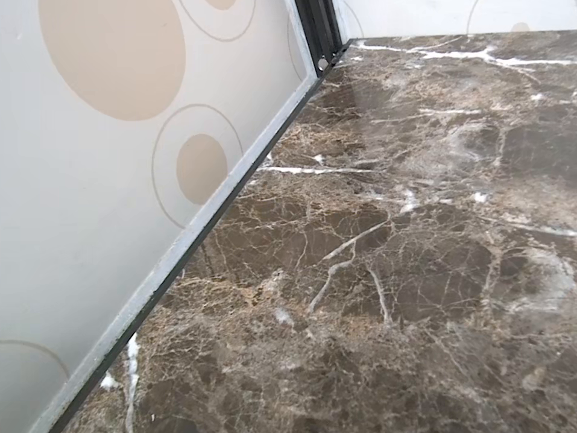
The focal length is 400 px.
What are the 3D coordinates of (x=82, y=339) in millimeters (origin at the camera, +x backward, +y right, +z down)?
(-311, -139, 82)

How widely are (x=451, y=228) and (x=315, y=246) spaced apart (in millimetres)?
82

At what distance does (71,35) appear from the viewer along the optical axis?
0.286m

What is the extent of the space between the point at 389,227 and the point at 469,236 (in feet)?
0.158

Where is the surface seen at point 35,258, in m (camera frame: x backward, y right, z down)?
(-0.281, -0.151, 0.026)

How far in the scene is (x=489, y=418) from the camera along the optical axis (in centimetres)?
14.9

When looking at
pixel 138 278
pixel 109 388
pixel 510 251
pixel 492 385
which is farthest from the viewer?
pixel 138 278

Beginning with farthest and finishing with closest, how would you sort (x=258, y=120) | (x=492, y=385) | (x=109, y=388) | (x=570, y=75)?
(x=258, y=120), (x=570, y=75), (x=109, y=388), (x=492, y=385)

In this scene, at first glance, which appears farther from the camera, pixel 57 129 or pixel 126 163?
pixel 126 163

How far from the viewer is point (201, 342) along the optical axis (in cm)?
23.1

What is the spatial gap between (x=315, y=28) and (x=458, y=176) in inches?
11.39

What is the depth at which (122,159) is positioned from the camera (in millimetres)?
321

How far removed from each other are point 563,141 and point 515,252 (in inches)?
3.65

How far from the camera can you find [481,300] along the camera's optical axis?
7.26 inches

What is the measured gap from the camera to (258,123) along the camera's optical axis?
435mm

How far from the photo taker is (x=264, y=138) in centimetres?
43.7

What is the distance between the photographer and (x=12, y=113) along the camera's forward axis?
0.265m

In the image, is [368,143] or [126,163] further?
[126,163]

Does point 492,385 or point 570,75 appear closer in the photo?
point 492,385

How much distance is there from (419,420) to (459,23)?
378mm

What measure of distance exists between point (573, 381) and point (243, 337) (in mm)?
160

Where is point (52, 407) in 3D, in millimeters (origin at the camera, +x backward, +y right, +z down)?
(-297, -152, 121)

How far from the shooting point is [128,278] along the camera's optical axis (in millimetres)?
334
